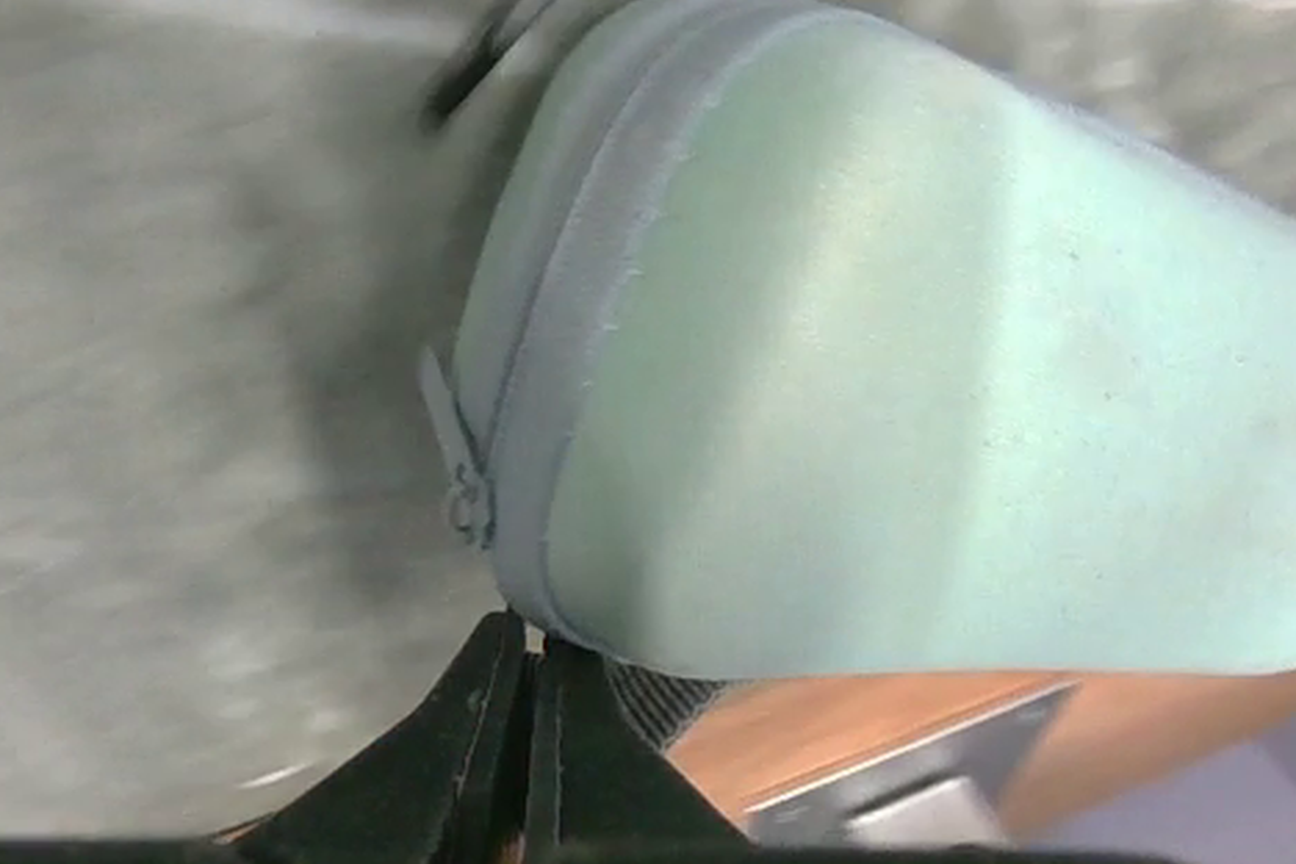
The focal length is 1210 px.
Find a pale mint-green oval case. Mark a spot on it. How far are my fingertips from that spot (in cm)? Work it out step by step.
Where the fingertips would meet: at (534, 647), depth ≈ 14.9 cm
Pale mint-green oval case: at (929, 397), depth ≈ 14.0 cm
Ahead = object depth - fingertip depth = 14.0 - 14.9 = -0.9 cm
Right of the fingertips ≈ 4.6 cm
Down from the fingertips ≈ -3.0 cm
Total distance = √(ahead² + right² + down²) = √((-0.9)² + 4.6² + (-3.0)²) = 5.6 cm
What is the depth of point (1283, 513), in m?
0.192
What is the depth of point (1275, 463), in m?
0.185
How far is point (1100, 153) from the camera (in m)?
0.144
